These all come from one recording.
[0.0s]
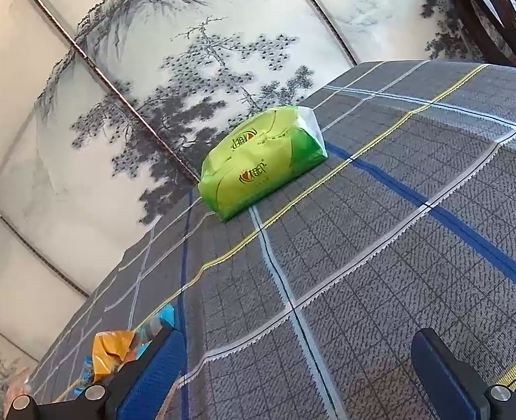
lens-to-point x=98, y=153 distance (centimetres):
62.5
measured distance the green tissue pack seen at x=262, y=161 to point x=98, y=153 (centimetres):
52.0
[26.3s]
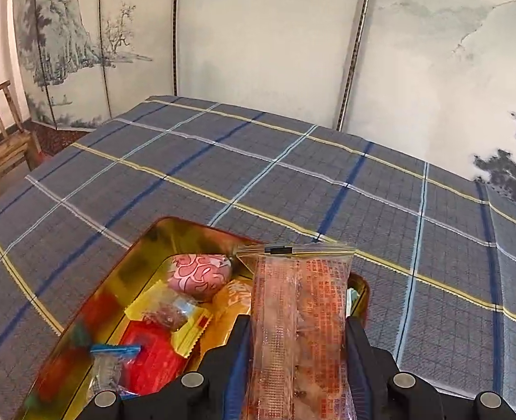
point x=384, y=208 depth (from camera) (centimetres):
34.5
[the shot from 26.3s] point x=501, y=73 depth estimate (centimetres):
39.6
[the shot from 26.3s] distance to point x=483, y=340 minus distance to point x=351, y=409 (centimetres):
11.5
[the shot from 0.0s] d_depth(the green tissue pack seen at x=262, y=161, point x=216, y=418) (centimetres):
14.5
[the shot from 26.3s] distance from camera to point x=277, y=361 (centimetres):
9.8
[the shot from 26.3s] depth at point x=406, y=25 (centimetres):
45.9
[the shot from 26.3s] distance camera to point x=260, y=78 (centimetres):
69.2
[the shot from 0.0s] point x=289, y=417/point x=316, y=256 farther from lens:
point x=316, y=256
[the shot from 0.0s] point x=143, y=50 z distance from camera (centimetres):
55.9
